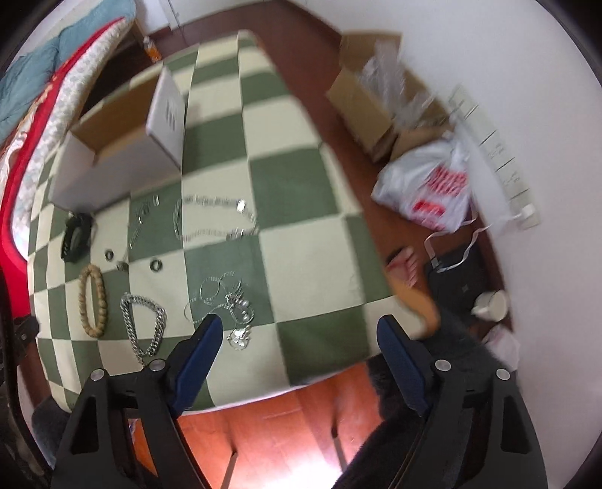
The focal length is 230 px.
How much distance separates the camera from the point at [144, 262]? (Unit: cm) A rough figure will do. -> About 20 cm from the camera.
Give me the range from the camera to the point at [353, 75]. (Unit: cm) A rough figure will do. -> It's about 54 cm away.
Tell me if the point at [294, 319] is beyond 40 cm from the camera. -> Nope.
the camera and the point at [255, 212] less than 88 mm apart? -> Nope.
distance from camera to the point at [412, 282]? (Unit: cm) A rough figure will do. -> 60 cm.
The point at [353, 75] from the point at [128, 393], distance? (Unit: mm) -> That's roughly 800 mm.
